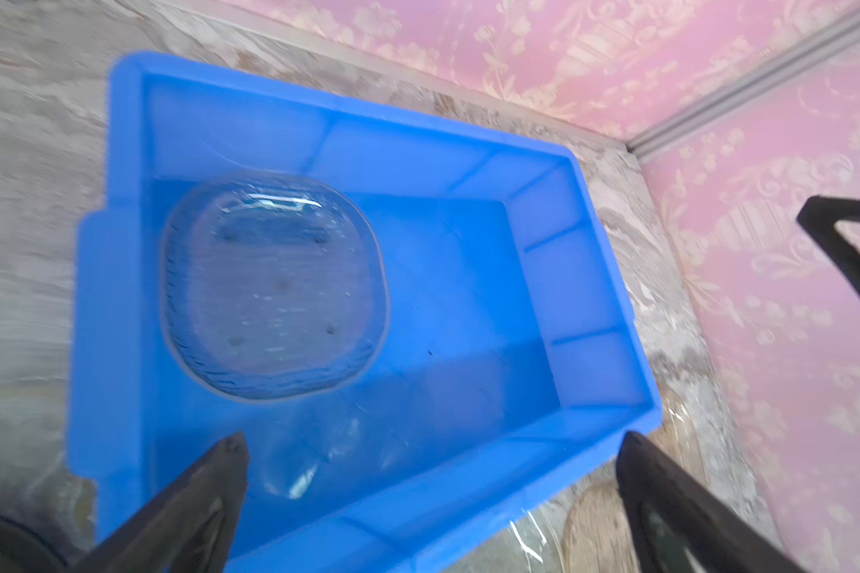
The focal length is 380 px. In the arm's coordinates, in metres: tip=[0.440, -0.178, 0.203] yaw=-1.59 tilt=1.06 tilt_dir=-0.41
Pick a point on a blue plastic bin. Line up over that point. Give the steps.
Blue plastic bin: pixel (506, 389)
Going straight down, the gripper lands at: (254, 450)
Offset right in the picture ~ 0.208 m
Offset up in the picture ~ 0.044 m
Picture right, in the arm's axes = (cos(yaw), sin(yaw)) = (cos(-1.59), sin(-1.59)) = (-0.019, -1.000)
Picture up, in the arm's axes = (-sin(yaw), cos(yaw)) = (1.000, -0.019)
Move = offset right * picture right + offset up * picture up = 0.208 * (-0.019, -1.000) + 0.044 * (1.000, -0.019) = (0.040, -0.209) m
Target = tip + move = (0.440, -0.178) + (0.040, -0.209) = (0.480, -0.387) m
Length of the move = sqrt(0.040**2 + (-0.209)**2) = 0.213 m
Lined up already (within 0.02 m)? 0.213 >= 0.02, so no
